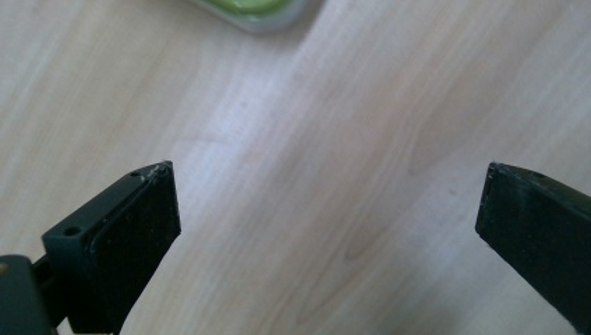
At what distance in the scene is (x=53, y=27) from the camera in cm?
16.9

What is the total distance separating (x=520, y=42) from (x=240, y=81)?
5.50 inches

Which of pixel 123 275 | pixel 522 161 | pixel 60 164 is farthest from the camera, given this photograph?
pixel 60 164

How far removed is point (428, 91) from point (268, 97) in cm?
8.2

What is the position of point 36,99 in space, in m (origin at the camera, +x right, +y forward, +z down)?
(-0.152, 0.176, -0.040)

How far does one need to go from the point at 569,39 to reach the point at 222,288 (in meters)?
0.224

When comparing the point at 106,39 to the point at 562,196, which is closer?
the point at 562,196

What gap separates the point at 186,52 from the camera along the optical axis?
163 mm

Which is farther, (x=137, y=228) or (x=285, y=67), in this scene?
(x=285, y=67)

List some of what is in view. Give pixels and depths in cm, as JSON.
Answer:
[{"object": "dish", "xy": [258, 14], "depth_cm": 12.3}]

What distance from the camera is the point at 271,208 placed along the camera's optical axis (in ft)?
0.561

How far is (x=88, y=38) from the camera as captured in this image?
0.549ft

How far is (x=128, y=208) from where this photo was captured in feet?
0.222

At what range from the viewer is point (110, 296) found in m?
0.062

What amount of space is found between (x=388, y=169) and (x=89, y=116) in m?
0.172

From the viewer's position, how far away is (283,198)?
0.169 meters

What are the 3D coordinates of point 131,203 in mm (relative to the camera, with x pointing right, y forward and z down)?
(-38, 69, 8)

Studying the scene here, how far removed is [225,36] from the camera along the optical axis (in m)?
0.159
